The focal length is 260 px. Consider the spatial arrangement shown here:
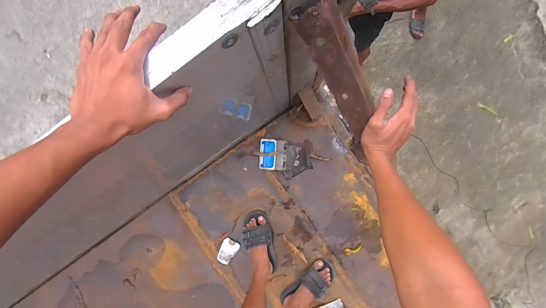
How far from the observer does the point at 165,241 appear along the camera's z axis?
110.3 centimetres

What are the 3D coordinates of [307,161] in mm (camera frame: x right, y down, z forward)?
(130, 28, 973)

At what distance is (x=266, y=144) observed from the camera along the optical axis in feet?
3.41

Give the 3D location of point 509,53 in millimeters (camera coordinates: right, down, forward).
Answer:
(1783, -753, 1970)

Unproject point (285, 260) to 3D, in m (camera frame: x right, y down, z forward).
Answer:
(0.050, 0.439, 1.078)

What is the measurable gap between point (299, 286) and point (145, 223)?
2.262ft

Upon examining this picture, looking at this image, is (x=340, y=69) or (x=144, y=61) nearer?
(x=144, y=61)

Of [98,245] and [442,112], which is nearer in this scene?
[98,245]

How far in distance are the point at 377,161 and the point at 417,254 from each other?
18.0cm

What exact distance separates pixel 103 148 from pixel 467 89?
2.48 meters

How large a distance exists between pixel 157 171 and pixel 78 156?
875 mm

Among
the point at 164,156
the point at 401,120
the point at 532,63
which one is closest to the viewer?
the point at 401,120

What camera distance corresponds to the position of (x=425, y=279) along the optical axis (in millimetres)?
270

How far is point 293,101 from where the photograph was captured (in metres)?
1.02

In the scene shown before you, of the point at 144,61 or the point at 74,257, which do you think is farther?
the point at 74,257

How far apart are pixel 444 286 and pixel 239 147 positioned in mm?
880

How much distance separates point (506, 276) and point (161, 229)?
2.51 metres

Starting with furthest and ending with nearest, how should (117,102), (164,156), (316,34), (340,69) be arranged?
1. (164,156)
2. (340,69)
3. (316,34)
4. (117,102)

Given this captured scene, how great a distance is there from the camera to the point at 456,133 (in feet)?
6.70

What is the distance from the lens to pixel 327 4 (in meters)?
0.33

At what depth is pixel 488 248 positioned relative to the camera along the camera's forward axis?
80.36 inches

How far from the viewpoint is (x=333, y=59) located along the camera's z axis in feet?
1.25

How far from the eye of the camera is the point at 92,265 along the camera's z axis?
1.10 m
